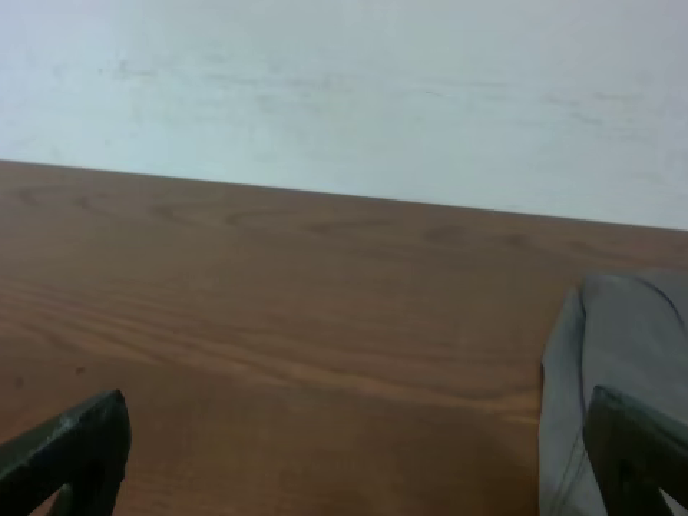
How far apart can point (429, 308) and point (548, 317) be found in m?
0.103

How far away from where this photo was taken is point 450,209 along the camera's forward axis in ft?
1.930

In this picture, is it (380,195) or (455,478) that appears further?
(380,195)

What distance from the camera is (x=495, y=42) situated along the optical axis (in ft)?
1.648

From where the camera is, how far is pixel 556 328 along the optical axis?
368 mm

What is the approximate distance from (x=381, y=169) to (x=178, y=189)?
27.1 cm

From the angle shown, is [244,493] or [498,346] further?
[498,346]

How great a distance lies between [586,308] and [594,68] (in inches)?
11.37

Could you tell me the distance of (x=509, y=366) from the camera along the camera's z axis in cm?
34.9

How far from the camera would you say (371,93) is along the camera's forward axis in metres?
0.555

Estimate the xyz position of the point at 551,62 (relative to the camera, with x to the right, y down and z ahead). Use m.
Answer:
(0.227, -0.214, 0.500)

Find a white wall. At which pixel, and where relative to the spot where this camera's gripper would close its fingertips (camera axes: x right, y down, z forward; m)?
(357, 86), offset (0.015, -0.240, 0.460)

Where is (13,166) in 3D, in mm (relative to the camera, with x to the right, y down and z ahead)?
(-486, -134, 688)

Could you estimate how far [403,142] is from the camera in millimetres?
575

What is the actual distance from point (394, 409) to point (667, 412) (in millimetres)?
168

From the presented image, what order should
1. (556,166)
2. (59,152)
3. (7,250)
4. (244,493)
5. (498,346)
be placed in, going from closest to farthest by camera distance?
(244,493), (498,346), (7,250), (556,166), (59,152)

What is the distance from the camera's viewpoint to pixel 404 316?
1.315 feet

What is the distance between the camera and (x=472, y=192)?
58.7cm
